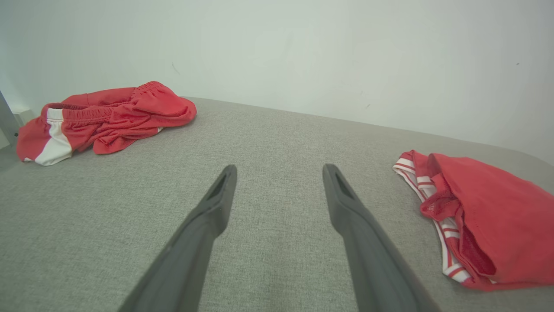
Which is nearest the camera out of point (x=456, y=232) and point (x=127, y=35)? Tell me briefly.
The nearer one is point (x=456, y=232).
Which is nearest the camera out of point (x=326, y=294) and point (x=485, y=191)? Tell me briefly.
The nearer one is point (x=326, y=294).
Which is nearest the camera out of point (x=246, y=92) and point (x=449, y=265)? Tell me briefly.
The nearer one is point (x=449, y=265).
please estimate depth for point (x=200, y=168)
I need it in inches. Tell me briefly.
10.3 inches from the camera.
